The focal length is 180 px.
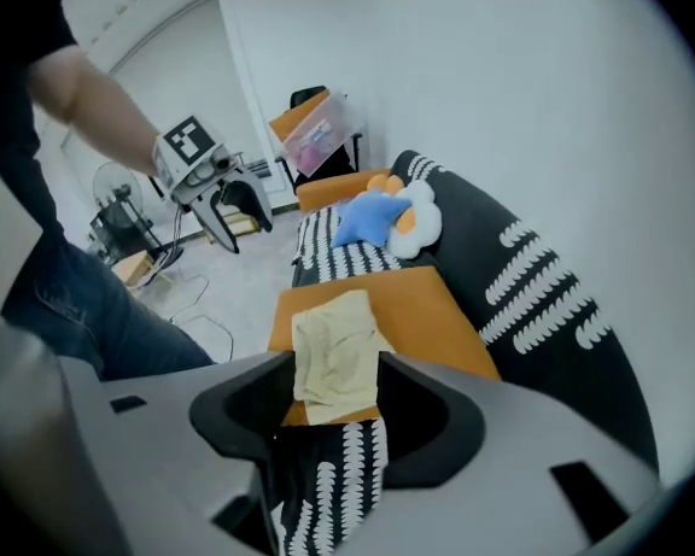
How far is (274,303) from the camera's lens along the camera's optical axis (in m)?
1.118

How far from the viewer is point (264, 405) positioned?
78 mm

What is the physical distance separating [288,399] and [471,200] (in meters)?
0.621

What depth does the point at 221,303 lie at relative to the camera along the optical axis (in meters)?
1.172

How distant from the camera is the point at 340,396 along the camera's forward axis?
0.288m

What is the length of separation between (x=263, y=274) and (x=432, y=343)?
1.252 meters

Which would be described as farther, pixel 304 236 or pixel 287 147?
pixel 287 147

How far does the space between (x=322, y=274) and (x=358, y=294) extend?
263mm

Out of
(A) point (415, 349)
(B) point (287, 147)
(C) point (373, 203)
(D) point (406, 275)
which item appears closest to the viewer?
(A) point (415, 349)

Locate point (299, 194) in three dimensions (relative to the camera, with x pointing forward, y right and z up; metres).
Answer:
(0.953, -0.271, 0.475)

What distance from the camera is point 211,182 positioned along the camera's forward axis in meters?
0.198

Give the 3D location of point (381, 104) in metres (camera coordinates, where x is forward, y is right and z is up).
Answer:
(1.014, 0.274, 1.291)

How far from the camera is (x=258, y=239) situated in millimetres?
1640

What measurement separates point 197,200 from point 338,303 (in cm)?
35.2

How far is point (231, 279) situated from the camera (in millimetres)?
1328

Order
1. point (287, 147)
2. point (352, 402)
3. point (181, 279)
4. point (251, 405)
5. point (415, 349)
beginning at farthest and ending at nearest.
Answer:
point (181, 279) → point (287, 147) → point (415, 349) → point (352, 402) → point (251, 405)

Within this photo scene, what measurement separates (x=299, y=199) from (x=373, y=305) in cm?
81.1

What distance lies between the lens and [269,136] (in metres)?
1.321

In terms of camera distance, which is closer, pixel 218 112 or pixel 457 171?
pixel 457 171

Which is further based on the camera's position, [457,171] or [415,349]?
[457,171]

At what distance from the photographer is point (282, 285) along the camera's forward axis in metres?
1.207

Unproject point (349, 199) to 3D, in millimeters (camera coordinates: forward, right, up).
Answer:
(1008, 13, 460)

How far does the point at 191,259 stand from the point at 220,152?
2.145 meters
